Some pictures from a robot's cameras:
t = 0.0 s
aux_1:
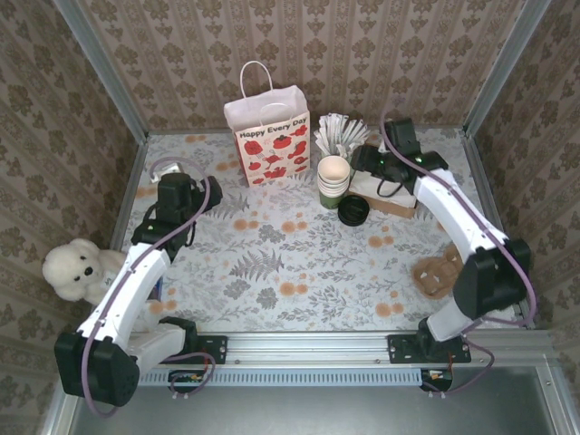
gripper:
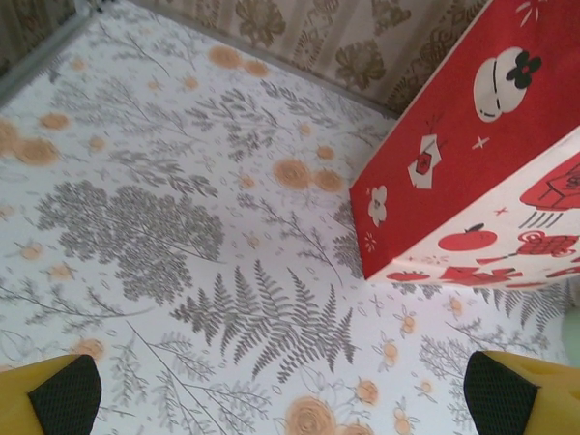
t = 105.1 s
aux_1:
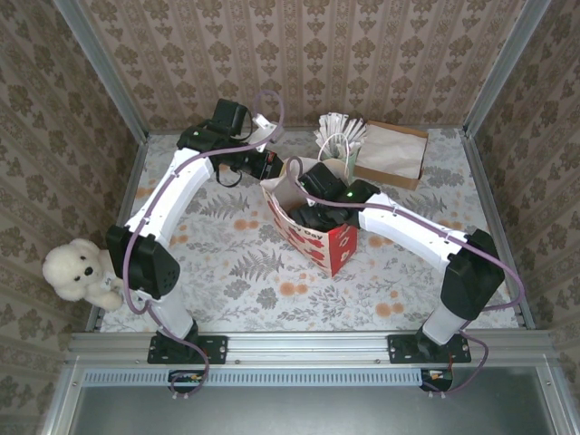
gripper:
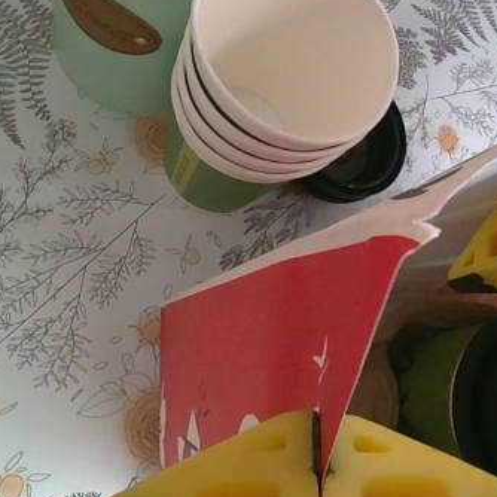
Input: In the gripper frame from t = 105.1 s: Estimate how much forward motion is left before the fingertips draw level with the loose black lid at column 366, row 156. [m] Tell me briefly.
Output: Approximately 0.308 m.
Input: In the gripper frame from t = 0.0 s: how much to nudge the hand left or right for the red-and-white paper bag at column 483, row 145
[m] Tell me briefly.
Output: 0.123 m right or so.
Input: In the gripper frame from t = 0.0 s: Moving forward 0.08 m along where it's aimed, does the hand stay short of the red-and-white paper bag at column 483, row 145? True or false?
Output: true
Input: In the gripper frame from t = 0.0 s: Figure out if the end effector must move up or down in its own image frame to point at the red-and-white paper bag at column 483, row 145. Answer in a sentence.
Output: Shift up, then it points at the red-and-white paper bag at column 483, row 145.
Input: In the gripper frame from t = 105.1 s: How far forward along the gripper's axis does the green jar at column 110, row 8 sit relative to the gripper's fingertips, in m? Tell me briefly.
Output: Roughly 0.212 m.
